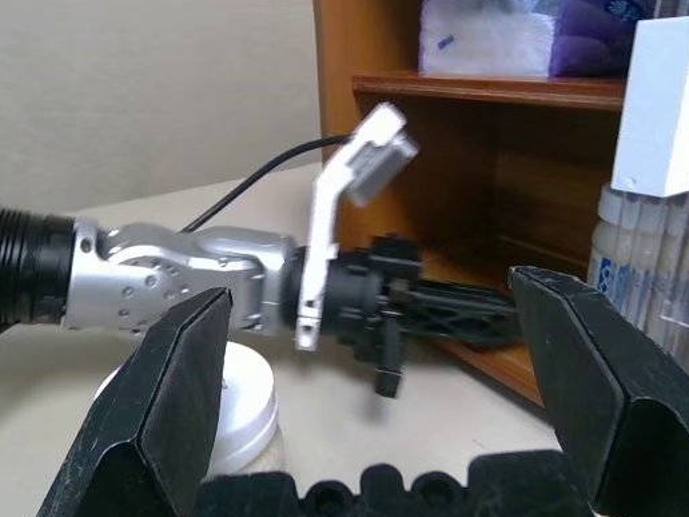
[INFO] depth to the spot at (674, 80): 180 mm.
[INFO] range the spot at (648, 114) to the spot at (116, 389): 192 mm.
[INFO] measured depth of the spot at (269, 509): 60 mm.
